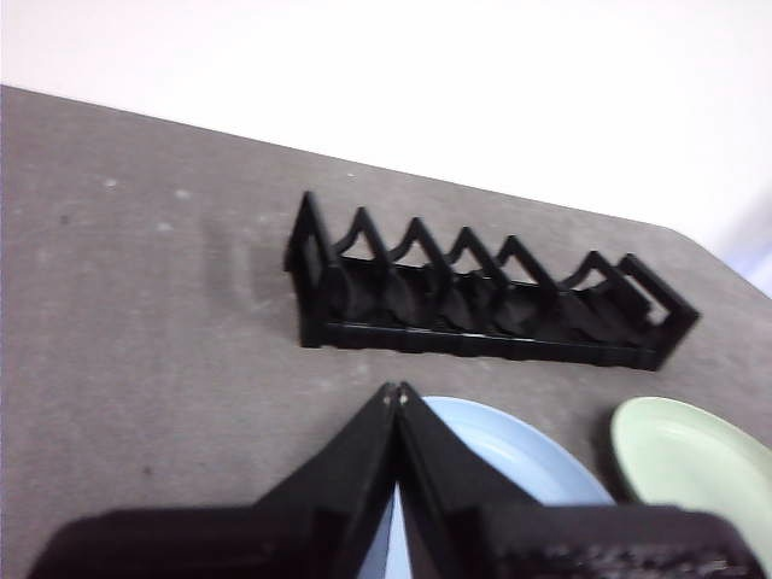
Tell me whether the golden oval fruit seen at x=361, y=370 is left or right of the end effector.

I don't see any golden oval fruit in this image.

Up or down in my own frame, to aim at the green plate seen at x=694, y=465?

down

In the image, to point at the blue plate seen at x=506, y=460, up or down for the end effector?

down

